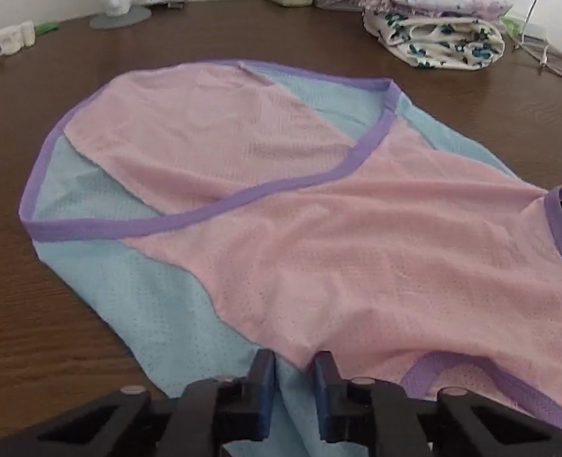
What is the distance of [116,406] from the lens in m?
0.083

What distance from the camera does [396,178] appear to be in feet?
0.831

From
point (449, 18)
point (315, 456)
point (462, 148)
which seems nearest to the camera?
point (315, 456)

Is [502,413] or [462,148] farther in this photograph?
[462,148]

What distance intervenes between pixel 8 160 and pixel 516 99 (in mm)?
486

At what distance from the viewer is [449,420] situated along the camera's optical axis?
0.080m

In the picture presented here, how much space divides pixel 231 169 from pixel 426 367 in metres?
0.160

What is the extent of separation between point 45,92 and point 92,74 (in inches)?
1.98

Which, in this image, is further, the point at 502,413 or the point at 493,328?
the point at 493,328

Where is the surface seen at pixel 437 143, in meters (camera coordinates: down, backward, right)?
(-0.065, -0.296, 0.116)

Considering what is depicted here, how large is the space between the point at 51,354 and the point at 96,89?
264 millimetres

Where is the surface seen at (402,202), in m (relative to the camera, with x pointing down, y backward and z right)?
(-0.016, -0.244, 0.072)

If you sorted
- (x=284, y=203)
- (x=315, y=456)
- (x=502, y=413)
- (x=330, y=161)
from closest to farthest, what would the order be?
1. (x=502, y=413)
2. (x=315, y=456)
3. (x=284, y=203)
4. (x=330, y=161)

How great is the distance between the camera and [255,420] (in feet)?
0.314

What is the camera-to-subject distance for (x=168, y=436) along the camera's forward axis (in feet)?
0.238

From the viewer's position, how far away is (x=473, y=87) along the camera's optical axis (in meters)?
0.398

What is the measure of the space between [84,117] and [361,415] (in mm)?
305

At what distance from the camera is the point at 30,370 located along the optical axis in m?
0.161

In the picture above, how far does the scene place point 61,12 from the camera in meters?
0.516

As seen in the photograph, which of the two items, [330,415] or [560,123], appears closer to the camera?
[330,415]

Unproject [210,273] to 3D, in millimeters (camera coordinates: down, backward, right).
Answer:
(21, -201, -34)

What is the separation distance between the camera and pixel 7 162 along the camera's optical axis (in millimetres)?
268

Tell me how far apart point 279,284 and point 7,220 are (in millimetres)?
178
